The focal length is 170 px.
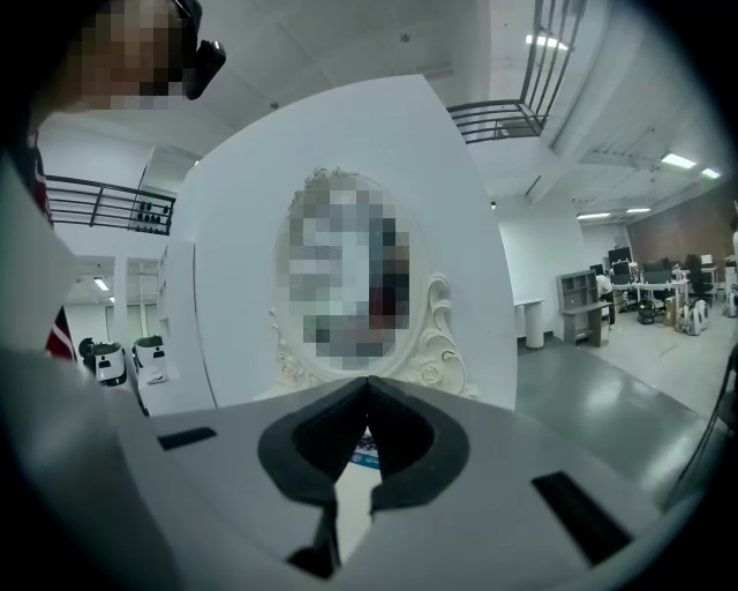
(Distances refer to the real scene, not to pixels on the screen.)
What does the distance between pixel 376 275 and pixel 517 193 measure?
139.57 inches

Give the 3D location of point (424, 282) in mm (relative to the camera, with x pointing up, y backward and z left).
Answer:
(28, -405, -132)

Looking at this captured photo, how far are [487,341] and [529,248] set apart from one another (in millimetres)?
3250

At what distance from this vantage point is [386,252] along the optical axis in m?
0.45

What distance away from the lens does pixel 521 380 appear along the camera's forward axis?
1.47m

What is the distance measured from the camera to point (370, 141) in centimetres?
47.1

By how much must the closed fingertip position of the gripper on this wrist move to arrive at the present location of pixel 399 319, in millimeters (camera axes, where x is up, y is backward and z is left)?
(-12, -334, -84)

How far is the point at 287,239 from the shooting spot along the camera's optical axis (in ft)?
1.93

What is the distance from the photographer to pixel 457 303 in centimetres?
40.9

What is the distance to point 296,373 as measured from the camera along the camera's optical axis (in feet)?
1.89

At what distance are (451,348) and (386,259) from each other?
10.90 inches

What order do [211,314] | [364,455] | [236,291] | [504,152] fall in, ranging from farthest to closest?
1. [504,152]
2. [211,314]
3. [236,291]
4. [364,455]

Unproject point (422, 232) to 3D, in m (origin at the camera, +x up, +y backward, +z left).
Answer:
(0.160, -0.430, -0.138)

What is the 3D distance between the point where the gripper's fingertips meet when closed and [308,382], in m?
0.56

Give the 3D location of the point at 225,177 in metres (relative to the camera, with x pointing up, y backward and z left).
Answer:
(0.823, -0.877, 1.017)

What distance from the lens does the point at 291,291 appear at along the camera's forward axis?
1.991 feet

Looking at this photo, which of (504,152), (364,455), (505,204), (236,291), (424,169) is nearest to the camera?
(364,455)

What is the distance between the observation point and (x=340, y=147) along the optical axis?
1.665 feet

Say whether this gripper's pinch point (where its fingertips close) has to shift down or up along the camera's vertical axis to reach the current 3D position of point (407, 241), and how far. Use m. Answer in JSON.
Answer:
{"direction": "up", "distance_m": 0.185}

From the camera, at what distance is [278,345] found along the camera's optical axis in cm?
60.9

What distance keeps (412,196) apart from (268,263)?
573mm

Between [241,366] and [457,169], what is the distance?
119.8cm

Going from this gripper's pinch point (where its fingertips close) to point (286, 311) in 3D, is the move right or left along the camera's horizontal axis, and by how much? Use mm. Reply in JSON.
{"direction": "left", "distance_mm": 300}

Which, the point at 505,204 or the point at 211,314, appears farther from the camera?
the point at 505,204

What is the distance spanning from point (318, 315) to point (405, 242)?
13.97 inches

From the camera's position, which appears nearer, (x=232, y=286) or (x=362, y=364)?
(x=362, y=364)

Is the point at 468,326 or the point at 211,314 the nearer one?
the point at 468,326
